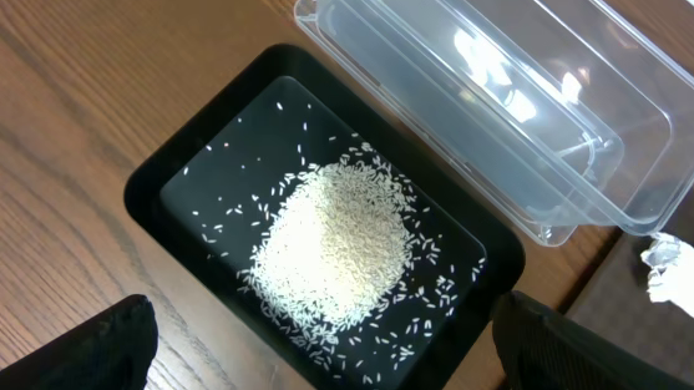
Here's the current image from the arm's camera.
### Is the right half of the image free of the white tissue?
No

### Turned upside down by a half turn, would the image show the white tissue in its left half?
Yes

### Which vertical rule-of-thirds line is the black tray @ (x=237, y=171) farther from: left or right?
Right

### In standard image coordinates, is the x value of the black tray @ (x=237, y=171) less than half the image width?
Yes

